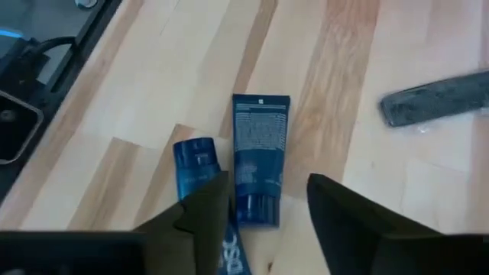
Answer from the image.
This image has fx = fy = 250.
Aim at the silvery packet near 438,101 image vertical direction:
up
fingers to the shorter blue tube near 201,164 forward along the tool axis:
4.9 centimeters
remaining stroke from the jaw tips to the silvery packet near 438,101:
9.8 centimeters
